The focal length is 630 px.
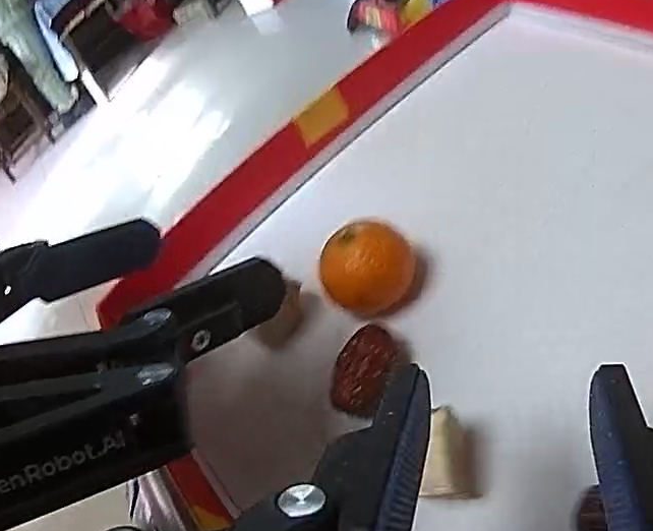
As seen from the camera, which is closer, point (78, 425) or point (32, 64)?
point (78, 425)

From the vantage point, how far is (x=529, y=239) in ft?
0.68

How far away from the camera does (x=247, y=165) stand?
277 millimetres

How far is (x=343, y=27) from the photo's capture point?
7.973 feet

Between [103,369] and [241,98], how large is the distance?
95.89 inches

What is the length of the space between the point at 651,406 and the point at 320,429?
0.10 metres

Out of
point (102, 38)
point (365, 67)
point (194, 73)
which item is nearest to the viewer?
point (365, 67)

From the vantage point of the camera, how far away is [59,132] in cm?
359.5

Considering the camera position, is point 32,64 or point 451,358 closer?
point 451,358

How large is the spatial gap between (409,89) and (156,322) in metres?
0.20

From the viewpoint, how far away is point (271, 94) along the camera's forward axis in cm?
233.1

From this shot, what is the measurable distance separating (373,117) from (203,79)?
2.73m

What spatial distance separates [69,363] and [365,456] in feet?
0.27

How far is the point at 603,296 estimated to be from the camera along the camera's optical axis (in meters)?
0.18

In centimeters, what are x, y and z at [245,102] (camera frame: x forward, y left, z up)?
(239.4, 33.6, 62.2)

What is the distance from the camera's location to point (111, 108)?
10.884 ft

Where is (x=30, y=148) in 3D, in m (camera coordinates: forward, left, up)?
(3.654, 1.945, 0.680)

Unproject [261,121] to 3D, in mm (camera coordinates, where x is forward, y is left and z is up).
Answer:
(2200, 244, 502)

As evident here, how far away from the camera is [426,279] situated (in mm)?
218

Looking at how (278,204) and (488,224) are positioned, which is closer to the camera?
(488,224)

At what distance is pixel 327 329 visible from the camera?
226mm

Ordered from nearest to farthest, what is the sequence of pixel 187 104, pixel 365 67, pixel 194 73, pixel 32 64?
pixel 365 67 → pixel 187 104 → pixel 194 73 → pixel 32 64

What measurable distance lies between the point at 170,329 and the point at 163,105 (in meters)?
2.94
